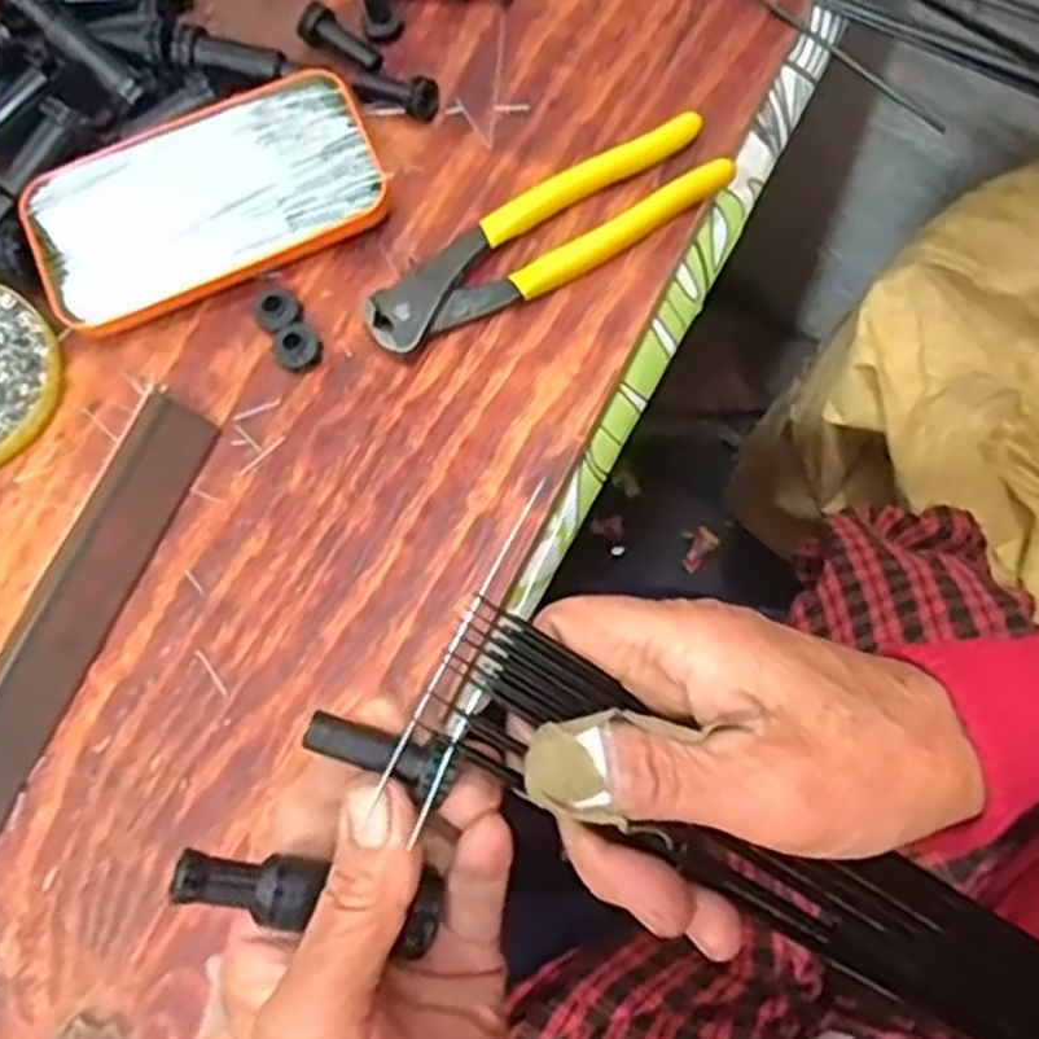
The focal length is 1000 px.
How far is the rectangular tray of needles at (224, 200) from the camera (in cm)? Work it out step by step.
Edges: (38, 274), (369, 136)
True size across the view ≈ 15.3 cm
Size in pixels = √((369 − 38)² + (274 − 136)²) = 359 px
Distance from the camera = focal length × true size ÷ size in pixels = 1000 × 15.3 ÷ 359 = 42.6 cm
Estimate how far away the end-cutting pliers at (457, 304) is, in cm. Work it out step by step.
Edges: (384, 350), (730, 158)
True size across the view ≈ 16.7 cm
Size in pixels = √((730 − 384)² + (350 − 158)²) = 396 px
Distance from the camera = focal length × true size ÷ size in pixels = 1000 × 16.7 ÷ 396 = 42.2 cm
